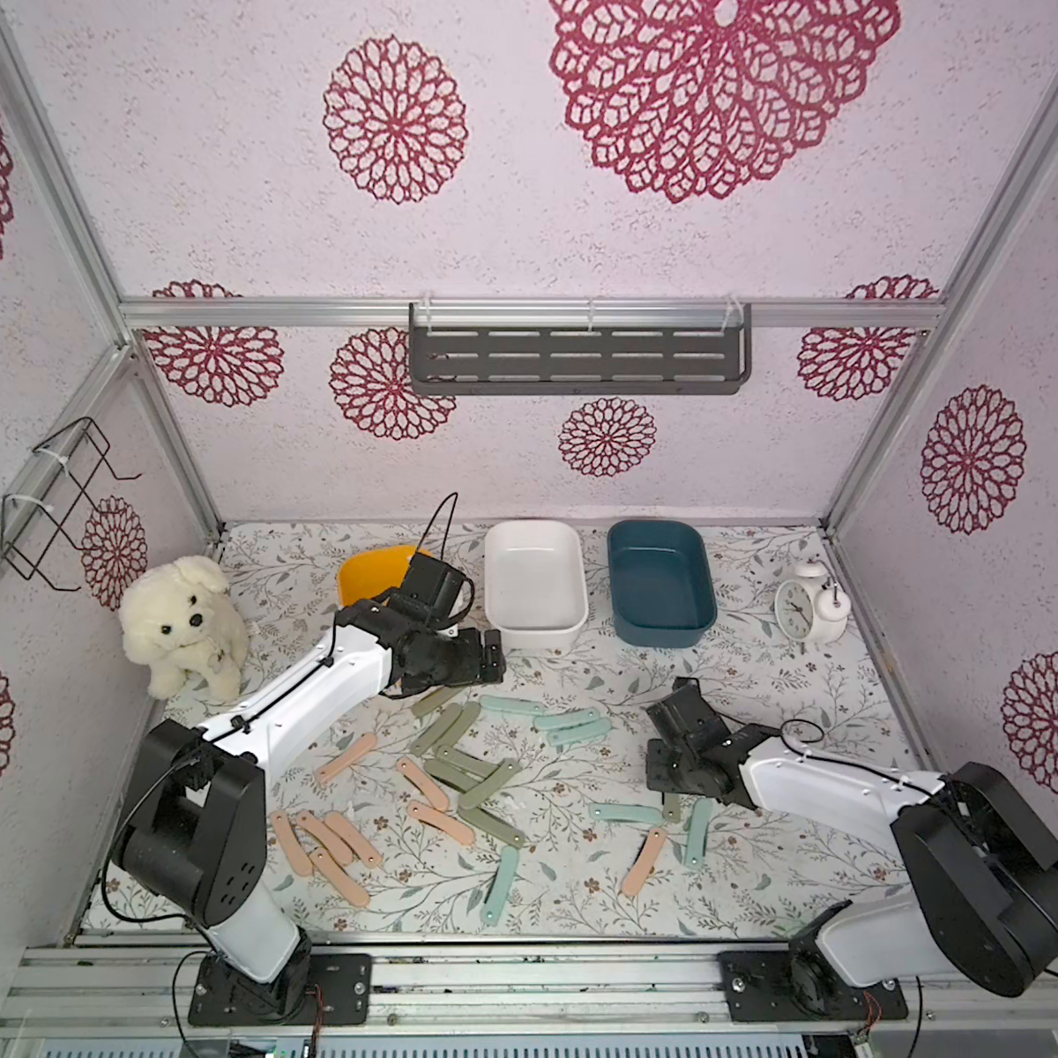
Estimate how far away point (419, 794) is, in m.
0.91
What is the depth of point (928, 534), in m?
1.03
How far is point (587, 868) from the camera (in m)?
0.85
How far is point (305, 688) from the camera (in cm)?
53.6
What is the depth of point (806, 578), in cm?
102.1
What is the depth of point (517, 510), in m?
1.26
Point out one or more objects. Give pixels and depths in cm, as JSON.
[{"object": "teal plastic storage box", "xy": [659, 568], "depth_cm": 121.3}, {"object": "white twin-bell alarm clock", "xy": [803, 609], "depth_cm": 103.3}]
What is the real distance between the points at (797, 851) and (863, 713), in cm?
25.7
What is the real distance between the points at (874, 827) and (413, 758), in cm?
59.7
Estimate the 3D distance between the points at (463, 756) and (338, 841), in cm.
19.9
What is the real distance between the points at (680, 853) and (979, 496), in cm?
64.9
